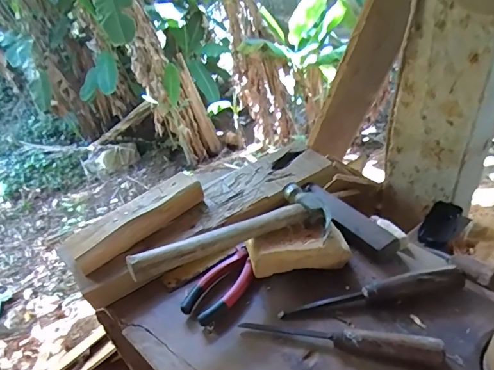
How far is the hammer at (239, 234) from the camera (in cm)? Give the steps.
Edge pixels: (126, 256), (330, 212)
Actual size across the view ≈ 28.9 cm
Size in pixels = √((330 − 126)² + (256 − 212)²) = 209 px
Focal length ≈ 410 px
Depth = focal length × actual size / size in pixels = 410 × 28.9 / 209 = 56.7 cm
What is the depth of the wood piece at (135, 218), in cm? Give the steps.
Edge pixels: (73, 259), (197, 181)
Actual size across the view ≈ 22.6 cm
Size in pixels = √((197 − 73)² + (259 − 181)²) = 146 px
Depth = focal length × actual size / size in pixels = 410 × 22.6 / 146 = 63.5 cm
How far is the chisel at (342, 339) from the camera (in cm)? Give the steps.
Edge pixels: (238, 324), (444, 359)
Actual size across the view ≈ 24.9 cm
Size in pixels = √((444 − 238)² + (359 − 324)²) = 209 px
Depth = focal length × actual size / size in pixels = 410 × 24.9 / 209 = 48.8 cm
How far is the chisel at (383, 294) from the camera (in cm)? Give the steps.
Edge pixels: (277, 315), (465, 282)
Actual size across the view ≈ 24.6 cm
Size in pixels = √((465 − 277)² + (315 − 282)²) = 191 px
Depth = focal length × actual size / size in pixels = 410 × 24.6 / 191 = 52.8 cm
